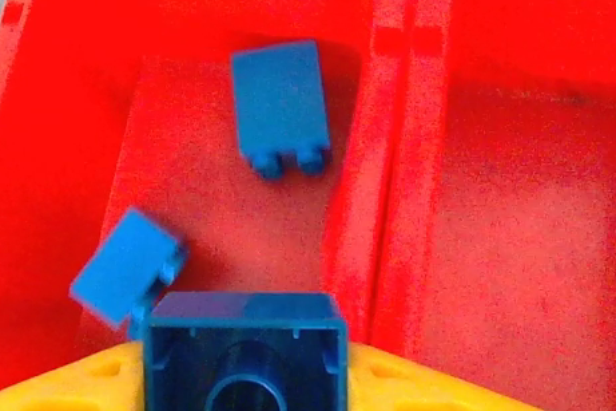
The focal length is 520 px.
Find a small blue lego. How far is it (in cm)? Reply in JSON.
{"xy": [281, 118], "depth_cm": 18.2}
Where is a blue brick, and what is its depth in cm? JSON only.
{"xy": [246, 371], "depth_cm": 8.1}
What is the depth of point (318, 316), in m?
0.080
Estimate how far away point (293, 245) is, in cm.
20.2
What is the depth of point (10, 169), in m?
0.158
